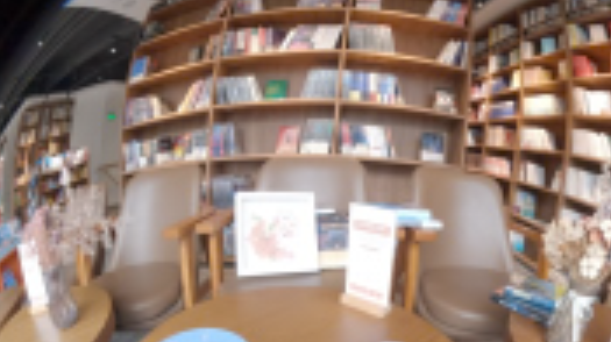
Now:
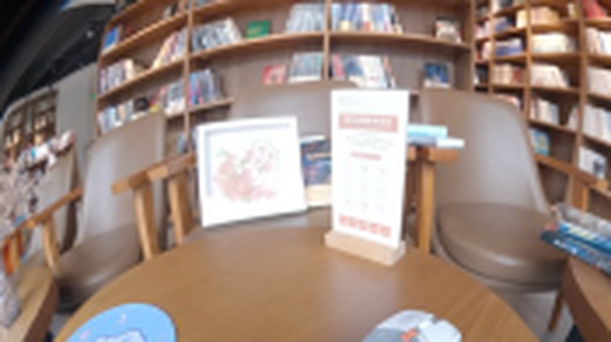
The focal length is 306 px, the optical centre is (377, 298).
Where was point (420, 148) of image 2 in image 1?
[408, 229]
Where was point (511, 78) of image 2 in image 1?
[503, 140]
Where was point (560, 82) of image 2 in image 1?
[547, 144]
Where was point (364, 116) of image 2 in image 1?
[370, 224]
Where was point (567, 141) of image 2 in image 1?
[551, 201]
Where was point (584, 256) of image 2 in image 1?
[522, 311]
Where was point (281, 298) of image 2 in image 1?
[315, 333]
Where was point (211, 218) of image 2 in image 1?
[244, 270]
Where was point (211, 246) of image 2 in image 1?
[260, 295]
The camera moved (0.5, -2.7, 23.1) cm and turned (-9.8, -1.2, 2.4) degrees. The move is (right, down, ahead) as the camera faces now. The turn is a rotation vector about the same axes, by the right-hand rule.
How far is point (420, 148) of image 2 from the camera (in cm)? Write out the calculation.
Match in image 1: (408, 229)
Lens distortion: too large to triangulate
Estimated depth ≈ 60.7 cm
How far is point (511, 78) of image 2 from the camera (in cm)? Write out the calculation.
Match in image 1: (503, 140)
Lens distortion: too large to triangulate
Estimated depth ≈ 235.0 cm
